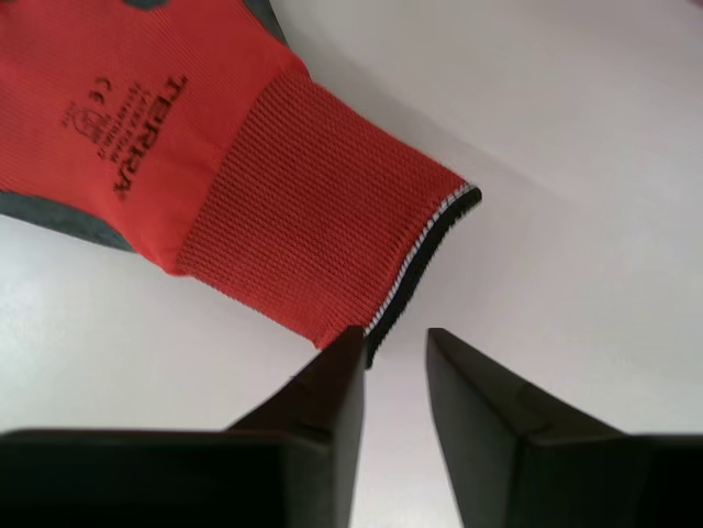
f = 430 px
[request] What's the camera's distance to the spot at column 647, row 378, in mm? Answer in a sentence.
[reply] From the viewpoint of this photo, the spot at column 647, row 378 is 173 millimetres away.
[request] Say the depth of the spot at column 164, row 229. (in mm) Answer in a sentence.
[reply] The spot at column 164, row 229 sits 142 millimetres from the camera.
[request] ok so the spot at column 503, row 255 and the spot at column 180, row 29, which one is further away from the camera in this shot
Answer in a sentence.
[reply] Between the spot at column 503, row 255 and the spot at column 180, row 29, the object deeper in the scene is the spot at column 503, row 255.
[request] At what distance from the camera does the spot at column 512, row 326 appear, in mm? Answer in a sentence.
[reply] The estimated depth of the spot at column 512, row 326 from the camera is 172 millimetres.
[request] Please give distance of the spot at column 180, row 29 from the spot at column 647, row 378. (in mm) Answer in a sentence.
[reply] The 3D distance between the spot at column 180, row 29 and the spot at column 647, row 378 comes to 220 millimetres.
[request] How far away from the viewer does the spot at column 546, row 45 sit, in mm? Answer in a sentence.
[reply] The depth of the spot at column 546, row 45 is 162 millimetres.
